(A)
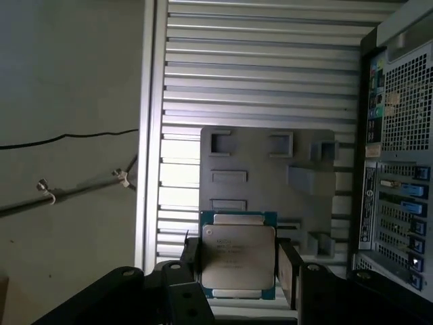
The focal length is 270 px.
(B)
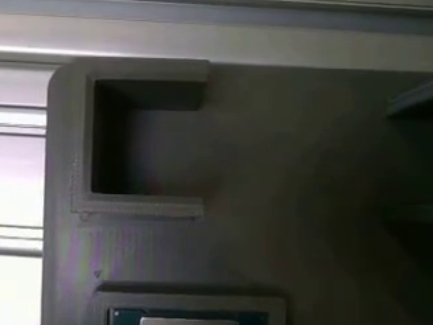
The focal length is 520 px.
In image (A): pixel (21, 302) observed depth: 133.0 centimetres
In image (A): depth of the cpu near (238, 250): 15.6 centimetres
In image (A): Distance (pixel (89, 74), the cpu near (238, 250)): 137.6 centimetres
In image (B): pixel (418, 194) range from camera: 17.4 centimetres
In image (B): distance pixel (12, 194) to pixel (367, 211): 11.5 centimetres
